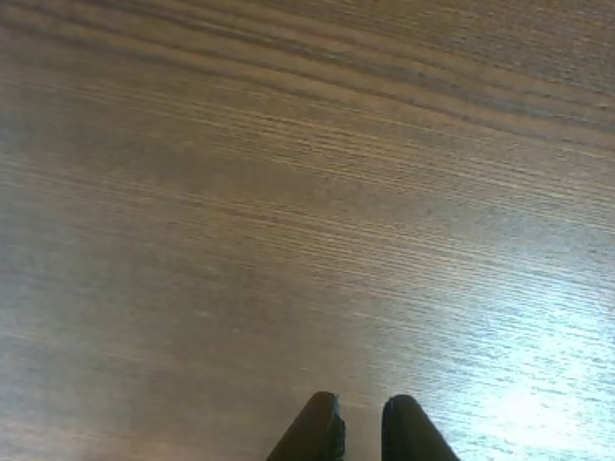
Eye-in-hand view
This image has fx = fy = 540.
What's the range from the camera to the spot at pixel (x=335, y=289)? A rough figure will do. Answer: 304mm
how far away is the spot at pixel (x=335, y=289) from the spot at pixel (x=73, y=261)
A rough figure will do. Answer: 148mm
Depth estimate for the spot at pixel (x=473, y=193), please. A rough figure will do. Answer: 277mm
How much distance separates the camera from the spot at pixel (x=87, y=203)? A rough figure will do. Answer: 302mm
